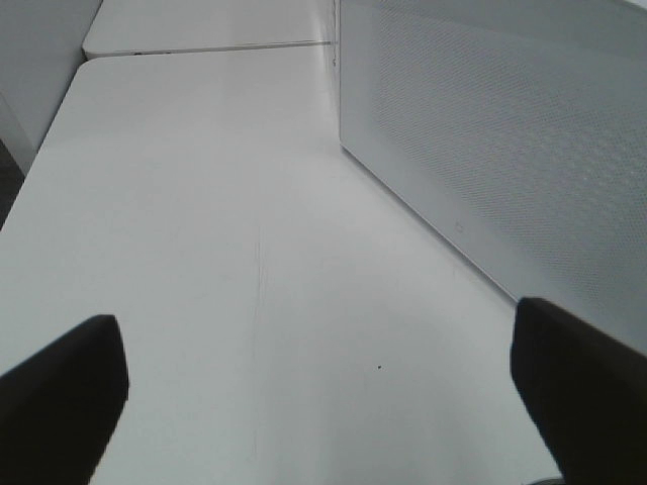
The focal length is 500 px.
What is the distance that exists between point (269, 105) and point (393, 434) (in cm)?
41.5

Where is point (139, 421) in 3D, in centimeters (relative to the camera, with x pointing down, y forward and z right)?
(14.6, 36.5, -13.2)

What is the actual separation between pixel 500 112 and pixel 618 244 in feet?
0.359

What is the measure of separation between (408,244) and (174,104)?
35.7cm

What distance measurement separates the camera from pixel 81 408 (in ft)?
0.329

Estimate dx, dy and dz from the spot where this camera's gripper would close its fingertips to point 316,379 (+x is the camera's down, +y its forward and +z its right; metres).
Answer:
(0.089, 0.259, -0.003)

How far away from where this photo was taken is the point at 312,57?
0.691 meters

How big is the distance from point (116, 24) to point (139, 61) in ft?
0.400

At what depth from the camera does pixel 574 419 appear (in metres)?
0.097

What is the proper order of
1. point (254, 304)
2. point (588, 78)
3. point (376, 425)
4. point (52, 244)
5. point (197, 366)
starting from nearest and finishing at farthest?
point (588, 78) → point (376, 425) → point (197, 366) → point (254, 304) → point (52, 244)

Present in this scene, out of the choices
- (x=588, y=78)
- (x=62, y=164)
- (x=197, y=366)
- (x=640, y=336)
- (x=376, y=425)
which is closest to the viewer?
(x=588, y=78)

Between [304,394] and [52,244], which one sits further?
[52,244]

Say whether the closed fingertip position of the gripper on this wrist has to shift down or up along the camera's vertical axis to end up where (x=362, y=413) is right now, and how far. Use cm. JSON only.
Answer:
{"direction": "down", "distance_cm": 10.8}

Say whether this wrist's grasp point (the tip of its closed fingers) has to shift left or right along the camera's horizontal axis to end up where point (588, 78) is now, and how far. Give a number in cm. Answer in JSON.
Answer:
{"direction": "right", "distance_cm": 14.5}

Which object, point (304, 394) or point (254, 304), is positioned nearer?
point (304, 394)

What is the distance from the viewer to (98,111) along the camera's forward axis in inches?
24.78

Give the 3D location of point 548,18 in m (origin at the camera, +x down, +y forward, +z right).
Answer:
(-0.111, 0.278, 0.125)

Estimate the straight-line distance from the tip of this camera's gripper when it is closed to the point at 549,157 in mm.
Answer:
254

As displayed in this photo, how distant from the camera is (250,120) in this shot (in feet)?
1.975

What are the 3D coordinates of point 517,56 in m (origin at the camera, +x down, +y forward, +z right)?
(-0.100, 0.306, 0.119)

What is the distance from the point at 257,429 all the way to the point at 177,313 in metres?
0.124

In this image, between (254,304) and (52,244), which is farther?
(52,244)

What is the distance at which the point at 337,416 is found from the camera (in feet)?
1.181

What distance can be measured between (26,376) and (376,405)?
30.9 centimetres

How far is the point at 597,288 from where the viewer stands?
328 millimetres

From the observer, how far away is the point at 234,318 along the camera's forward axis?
0.419 metres

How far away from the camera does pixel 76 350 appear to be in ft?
0.326
